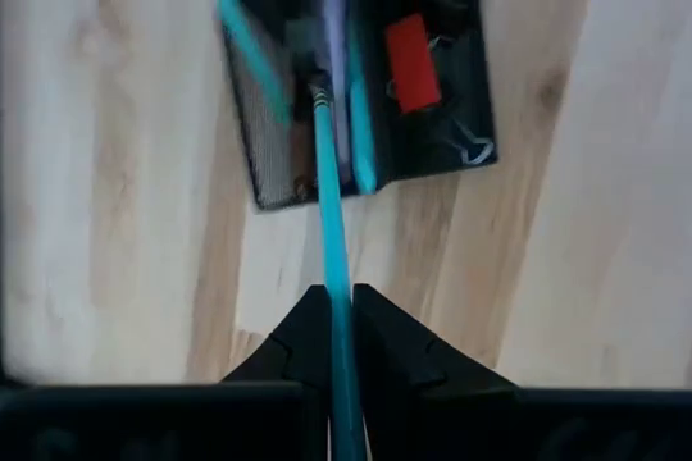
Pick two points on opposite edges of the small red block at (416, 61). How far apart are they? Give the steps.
Real size ≈ 2.2 cm
Opposite edges: (390, 67), (431, 59)
Apparent size = √((431 - 390)² + (67 - 59)²) = 42 px
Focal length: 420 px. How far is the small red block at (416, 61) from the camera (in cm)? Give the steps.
Distance = focal length · real size / apparent size = 420 · 2.2 / 42 = 22.0 cm
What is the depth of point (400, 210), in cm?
25.4
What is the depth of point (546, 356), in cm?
24.3
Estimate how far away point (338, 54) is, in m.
0.156
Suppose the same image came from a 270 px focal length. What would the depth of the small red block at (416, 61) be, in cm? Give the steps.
Distance = focal length · real size / apparent size = 270 · 2.2 / 42 = 14.1 cm
